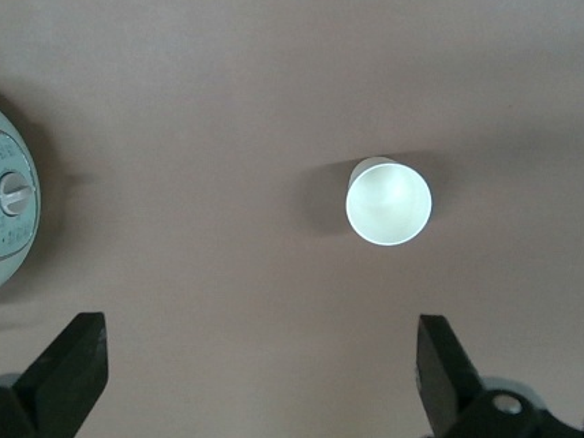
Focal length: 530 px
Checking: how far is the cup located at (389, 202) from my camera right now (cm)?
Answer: 53
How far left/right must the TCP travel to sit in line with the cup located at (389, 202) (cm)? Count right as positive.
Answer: +10
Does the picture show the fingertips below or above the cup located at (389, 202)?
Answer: below
